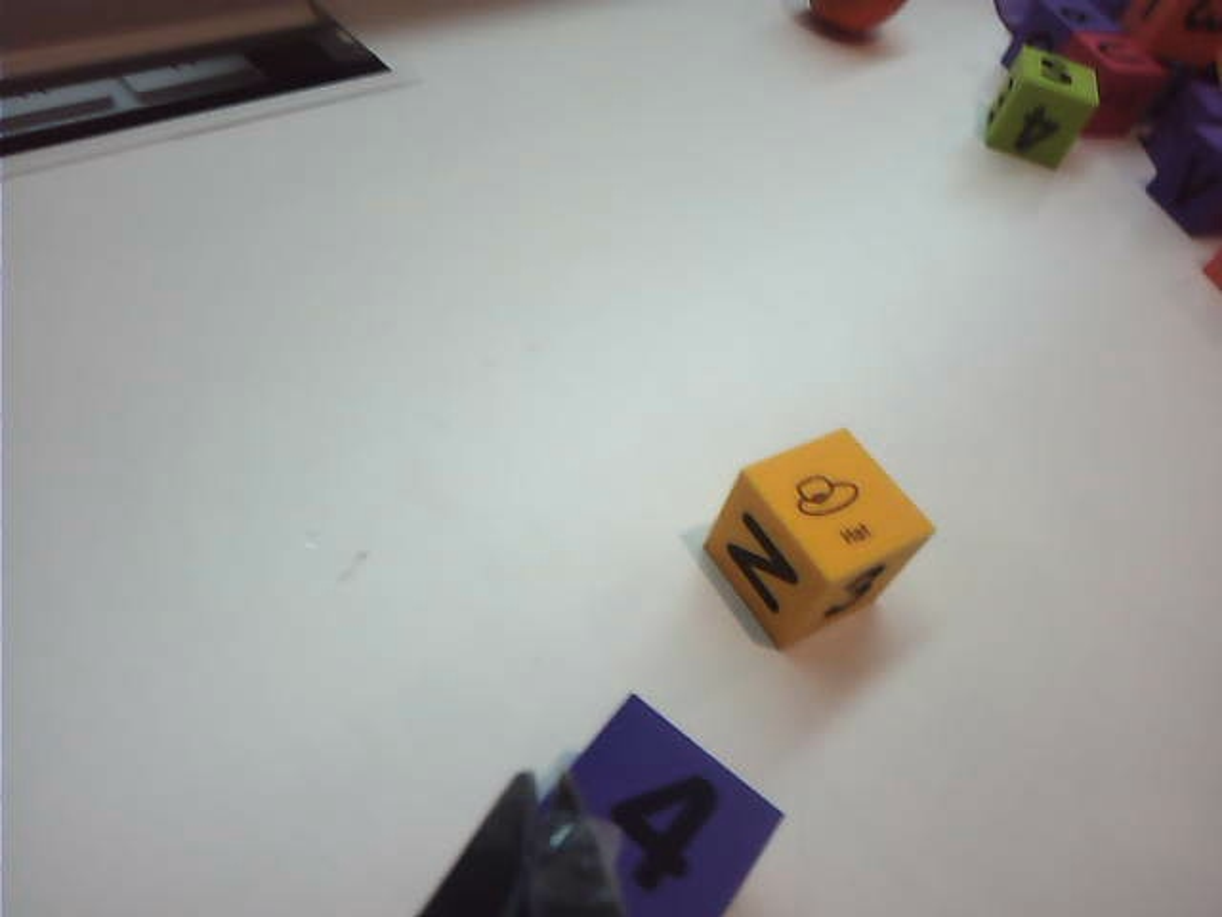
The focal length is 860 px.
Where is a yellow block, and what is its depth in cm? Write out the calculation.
Position in the image: (816, 526)
Edge pixels: (735, 590), (887, 474)
Apparent span = √((887 − 735)² + (590 − 474)²) = 191 px
True span ≈ 6.9 cm
Distance = focal length × true span ÷ apparent span = 860 × 6.9 ÷ 191 = 31.1 cm
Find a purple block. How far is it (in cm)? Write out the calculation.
Position in the image: (1186, 186)
Edge pixels: (1184, 134), (1184, 230)
Apparent span = 230 − 134 = 96 px
True span ≈ 6.2 cm
Distance = focal length × true span ÷ apparent span = 860 × 6.2 ÷ 96 = 55.5 cm
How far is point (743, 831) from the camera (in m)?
0.22
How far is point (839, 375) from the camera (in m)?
0.41
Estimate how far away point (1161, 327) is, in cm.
49.3
